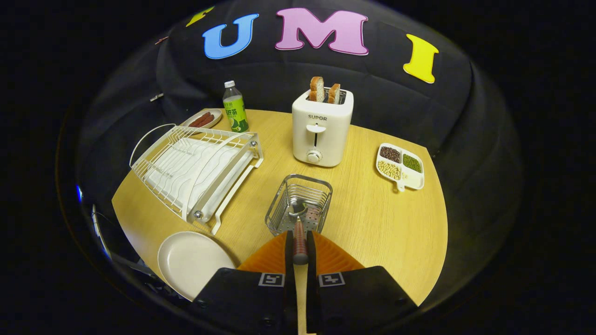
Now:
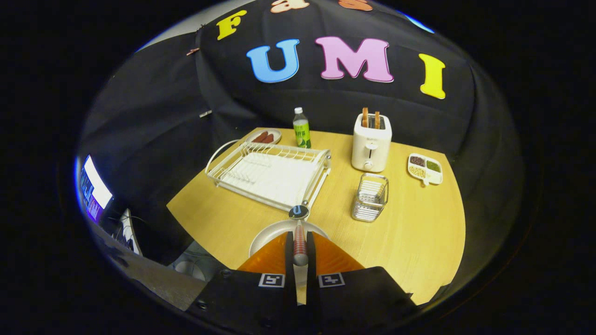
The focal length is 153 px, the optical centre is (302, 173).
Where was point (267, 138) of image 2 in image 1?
[205, 120]
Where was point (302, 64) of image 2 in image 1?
[256, 37]
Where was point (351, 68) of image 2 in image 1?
[313, 38]
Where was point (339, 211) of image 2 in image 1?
[255, 227]
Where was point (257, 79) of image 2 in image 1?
[207, 57]
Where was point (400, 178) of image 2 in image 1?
[364, 178]
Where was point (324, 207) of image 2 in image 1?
[236, 218]
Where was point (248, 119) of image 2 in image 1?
[198, 101]
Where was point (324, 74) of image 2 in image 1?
[279, 45]
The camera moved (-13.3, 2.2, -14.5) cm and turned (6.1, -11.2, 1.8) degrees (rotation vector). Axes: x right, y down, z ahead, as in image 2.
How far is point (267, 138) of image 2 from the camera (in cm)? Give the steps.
In image 1: (205, 120)
Lens distortion: too large to triangulate
Estimated depth: about 75.8 cm
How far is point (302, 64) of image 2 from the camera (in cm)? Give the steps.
In image 1: (256, 37)
Lens distortion: too large to triangulate
Estimated depth: about 57.4 cm
